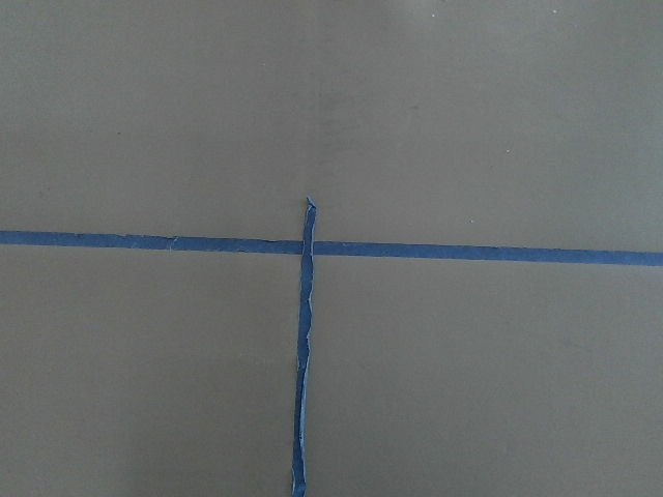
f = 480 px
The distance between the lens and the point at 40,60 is 37 centimeters.
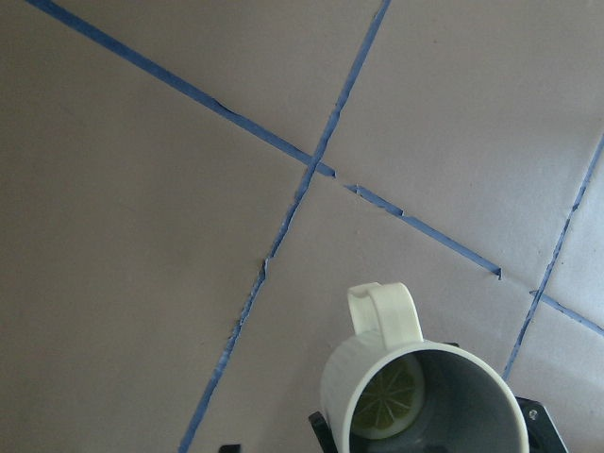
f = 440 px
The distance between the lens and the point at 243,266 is 42 centimeters.
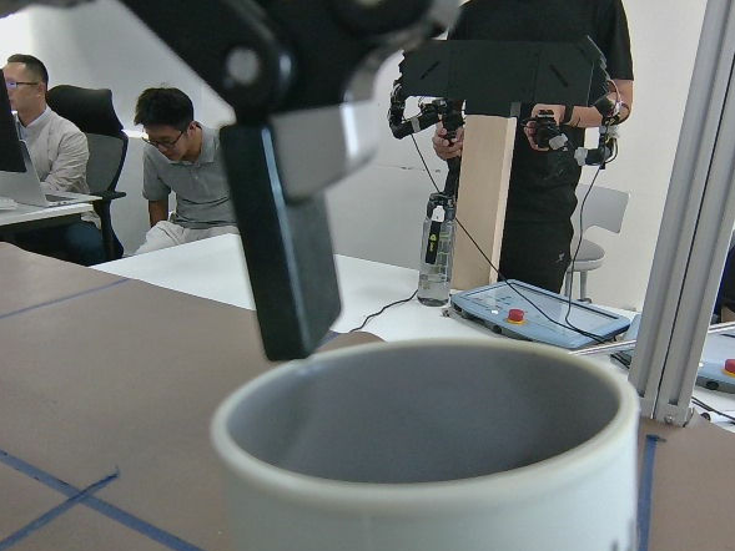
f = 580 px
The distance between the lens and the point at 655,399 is 60 centimeters.
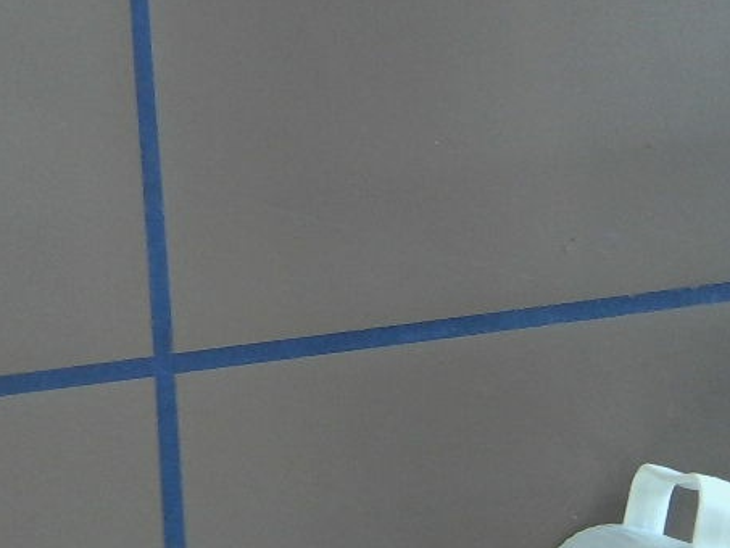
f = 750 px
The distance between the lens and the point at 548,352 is 39 centimeters.
